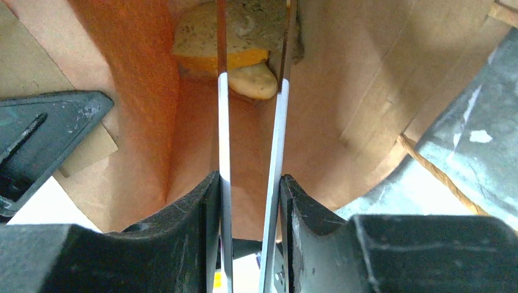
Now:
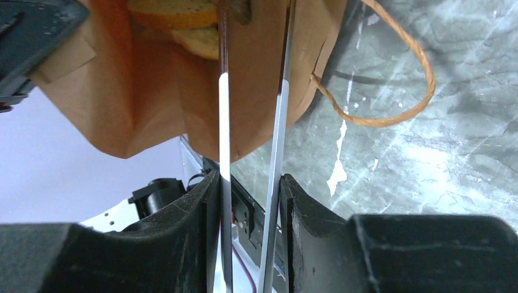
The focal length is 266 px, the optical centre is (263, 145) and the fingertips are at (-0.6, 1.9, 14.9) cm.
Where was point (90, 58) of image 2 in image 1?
[112, 152]
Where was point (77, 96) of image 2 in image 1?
[95, 189]
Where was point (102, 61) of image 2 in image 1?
[126, 151]
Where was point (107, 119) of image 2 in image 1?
[130, 204]
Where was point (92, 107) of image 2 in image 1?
[112, 198]
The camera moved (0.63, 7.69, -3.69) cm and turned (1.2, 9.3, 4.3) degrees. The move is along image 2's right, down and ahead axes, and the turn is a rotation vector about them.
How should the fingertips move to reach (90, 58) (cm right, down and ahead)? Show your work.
Match in image 1: (112, 152)
Lens distortion: small
Corrected for the turn = (112, 152) rotated by (-1.2, -9.3, -4.3) degrees = (50, 173)
Shift in y = 173 − 58 = 115 px
Pixels from centre = 173 − 145 = 28 px
Depth = (focal length × move down − pixels from centre × move ahead) ÷ shift = (266 × 7.69 − 28 × (-3.69)) ÷ 115 = (2045.54 − (-103.32)) ÷ 115 = 2148.86 ÷ 115 = 18.7 cm
Right of the camera ≈ -12.4 cm
Down from the camera ≈ -6.2 cm
Offset = (right, down, depth) − fingertips = (-12.4, -6.2, 18.7) − (-0.6, 1.9, 14.9) = (-11.8, -8.1, 3.8) cm
Is that point where the fingertips would close? no
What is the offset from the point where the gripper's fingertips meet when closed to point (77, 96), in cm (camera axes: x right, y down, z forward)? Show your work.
Match in image 1: (95, 189)
Lens distortion: small
Corrected for the turn = (95, 189) rotated by (-1.2, -9.3, -4.3) degrees = (31, 217)
Shift in y = 217 − 96 = 121 px
Pixels from centre = 217 − 145 = 72 px
Depth = (focal length × move down − pixels from centre × move ahead) ÷ shift = (266 × 7.69 − 72 × (-3.69)) ÷ 121 = (2045.54 − (-265.68)) ÷ 121 = 2311.22 ÷ 121 = 19.1 cm
Right of the camera ≈ -13.5 cm
Down from the camera ≈ -3.5 cm
Offset = (right, down, depth) − fingertips = (-13.5, -3.5, 19.1) − (-0.6, 1.9, 14.9) = (-12.9, -5.4, 4.2) cm
Is that point where the fingertips would close? no
